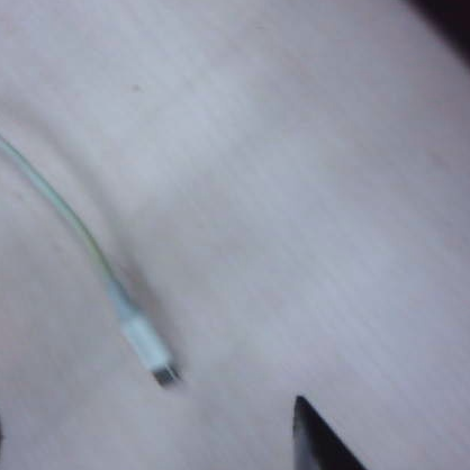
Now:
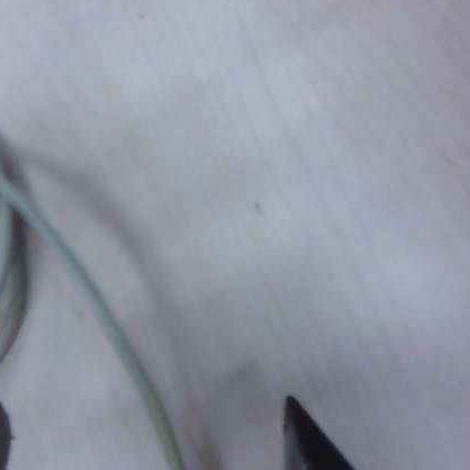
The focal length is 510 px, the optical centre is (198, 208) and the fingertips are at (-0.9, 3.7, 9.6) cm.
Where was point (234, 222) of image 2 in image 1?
[120, 100]
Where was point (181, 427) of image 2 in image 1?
[111, 258]
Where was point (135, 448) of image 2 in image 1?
[79, 284]
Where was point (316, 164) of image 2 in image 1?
[171, 48]
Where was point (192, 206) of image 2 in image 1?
[89, 97]
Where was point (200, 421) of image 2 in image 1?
[124, 250]
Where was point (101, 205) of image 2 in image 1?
[22, 112]
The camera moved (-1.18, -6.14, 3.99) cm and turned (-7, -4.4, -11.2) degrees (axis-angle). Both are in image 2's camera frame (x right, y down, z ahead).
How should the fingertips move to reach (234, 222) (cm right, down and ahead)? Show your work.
Same point in image 1: (120, 100)
Lens distortion: small
Corrected for the turn = (120, 100) rotated by (7, 4.4, 11.2) degrees = (187, 24)
Disparity in y = 24 - 222 = -198 px
Pixels from centre = 24 - 208 = -184 px
Depth = (focal length * move down - pixels from centre * move ahead) / disparity = (510 * (-6.14) - (-184) * 3.99) / (-198) = (-3131.4 - (-734.16)) / (-198) = -2397.24 / (-198) = 12.1 cm
Right of the camera = (x - centre x) * depth / focal length = (234 - 198) * 12.1 / 510 = 0.9 cm
Down from the camera = (y - centre y) * depth / focal length = (222 - 208) * 12.1 / 510 = 0.3 cm
Offset = (right, down, depth) - fingertips = (0.9, 0.3, 12.1) - (-0.9, 3.7, 9.6) = (1.8, -3.4, 2.5) cm
Is that point where the fingertips would close? no
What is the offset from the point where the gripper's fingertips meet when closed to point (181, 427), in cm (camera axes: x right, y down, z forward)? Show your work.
Same point in image 1: (111, 258)
Lens distortion: small
Corrected for the turn = (111, 258) rotated by (7, 4.4, 11.2) degrees = (149, 182)
Disparity in y = 182 - 427 = -245 px
Pixels from centre = 182 - 208 = -26 px
Depth = (focal length * move down - pixels from centre * move ahead) / disparity = (510 * (-6.14) - (-26) * 3.99) / (-245) = (-3131.4 - (-103.74)) / (-245) = -3027.66 / (-245) = 12.4 cm
Right of the camera = (x - centre x) * depth / focal length = (181 - 198) * 12.4 / 510 = -0.4 cm
Down from the camera = (y - centre y) * depth / focal length = (427 - 208) * 12.4 / 510 = 5.3 cm
Offset = (right, down, depth) - fingertips = (-0.4, 5.3, 12.4) - (-0.9, 3.7, 9.6) = (0.5, 1.6, 2.8) cm
Is that point where the fingertips would close? no
